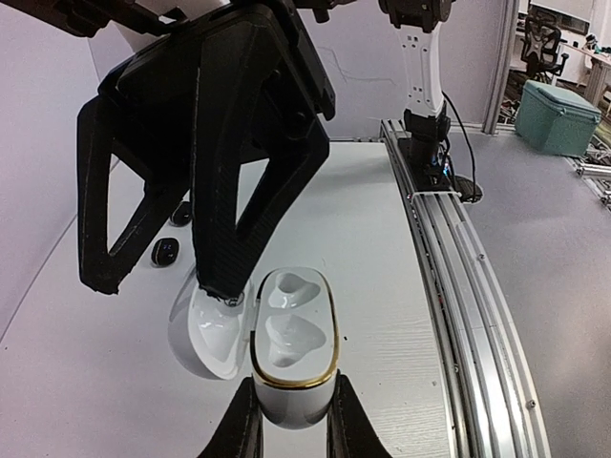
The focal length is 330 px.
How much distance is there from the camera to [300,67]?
115mm

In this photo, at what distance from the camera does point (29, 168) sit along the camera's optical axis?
0.498 meters

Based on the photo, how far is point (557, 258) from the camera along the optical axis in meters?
0.446

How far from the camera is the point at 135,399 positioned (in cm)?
33.8

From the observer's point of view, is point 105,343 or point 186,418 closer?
point 186,418

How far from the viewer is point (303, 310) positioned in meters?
0.085

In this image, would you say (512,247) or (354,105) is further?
(354,105)

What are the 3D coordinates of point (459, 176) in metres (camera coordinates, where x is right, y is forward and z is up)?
(0.346, 0.628, 0.101)

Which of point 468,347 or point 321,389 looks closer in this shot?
point 321,389

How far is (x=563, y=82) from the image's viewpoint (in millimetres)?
3202

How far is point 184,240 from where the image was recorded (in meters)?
0.550

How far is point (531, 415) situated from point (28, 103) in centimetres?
97.4

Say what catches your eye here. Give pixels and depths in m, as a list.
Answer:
- open white charging case (291,328): 0.081 m

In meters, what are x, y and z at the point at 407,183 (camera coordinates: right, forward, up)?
(0.222, 0.627, 0.081)

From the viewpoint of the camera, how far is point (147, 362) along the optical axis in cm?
37.9

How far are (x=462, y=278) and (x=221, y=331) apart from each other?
0.447 meters

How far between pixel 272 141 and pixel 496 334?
41.2cm

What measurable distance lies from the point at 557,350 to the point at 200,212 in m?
0.492
